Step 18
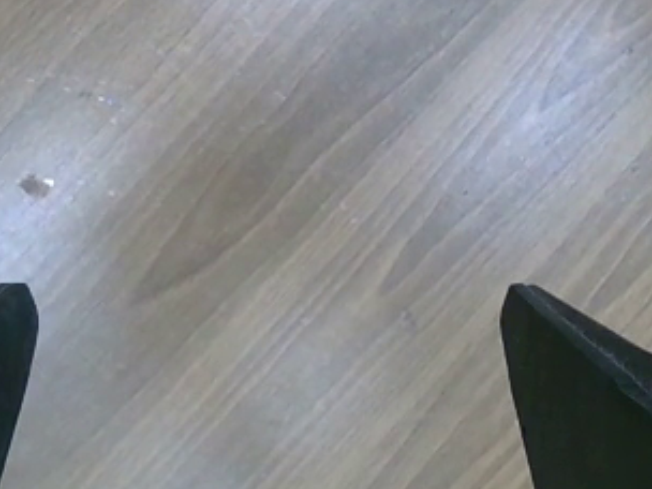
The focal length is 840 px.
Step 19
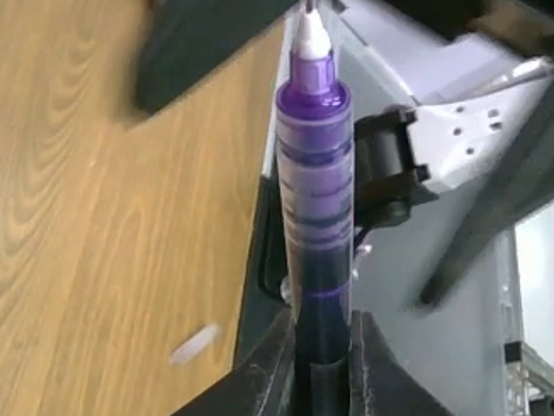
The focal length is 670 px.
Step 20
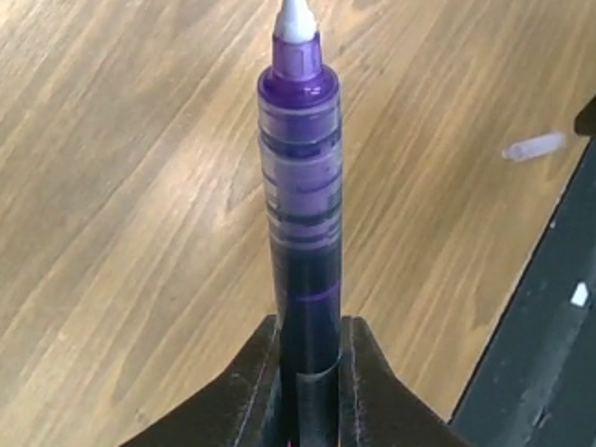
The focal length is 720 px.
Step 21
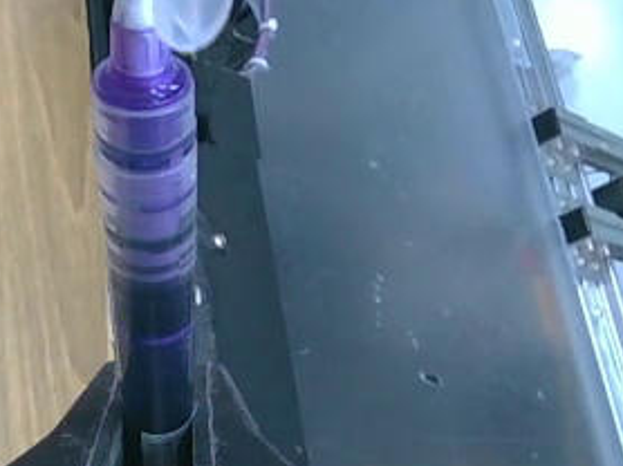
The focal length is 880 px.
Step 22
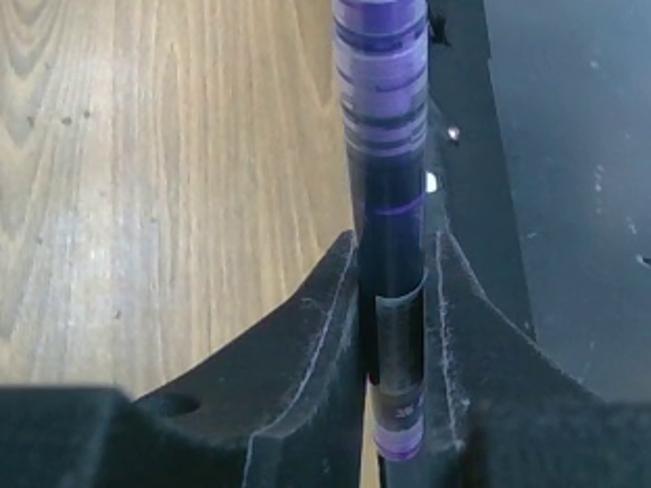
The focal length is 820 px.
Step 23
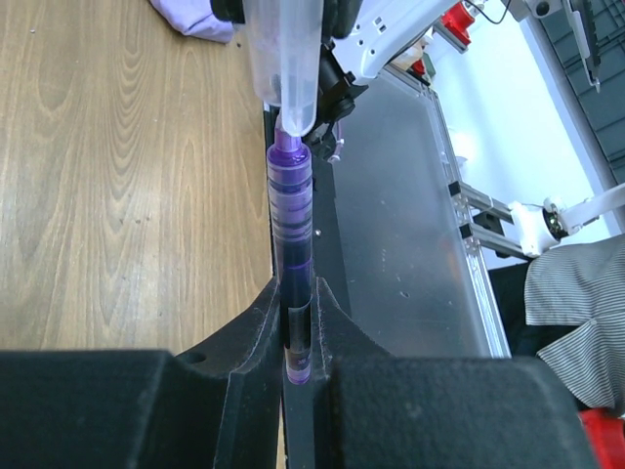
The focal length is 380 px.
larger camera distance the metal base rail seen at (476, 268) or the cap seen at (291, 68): the metal base rail
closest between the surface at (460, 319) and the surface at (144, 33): the surface at (144, 33)
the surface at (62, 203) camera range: 35.3 cm
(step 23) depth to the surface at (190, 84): 50.8 cm
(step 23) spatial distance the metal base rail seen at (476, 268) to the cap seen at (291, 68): 85.5 cm
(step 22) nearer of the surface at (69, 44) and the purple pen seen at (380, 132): the purple pen seen at (380, 132)
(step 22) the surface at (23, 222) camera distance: 39.0 cm
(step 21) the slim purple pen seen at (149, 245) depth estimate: 9.3 cm
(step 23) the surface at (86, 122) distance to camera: 39.5 cm
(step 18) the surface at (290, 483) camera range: 33.6 cm
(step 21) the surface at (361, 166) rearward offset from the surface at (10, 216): 23.6 cm
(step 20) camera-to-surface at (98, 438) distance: 31.1 cm
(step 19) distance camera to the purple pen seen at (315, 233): 9.7 cm
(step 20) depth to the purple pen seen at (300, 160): 8.5 cm
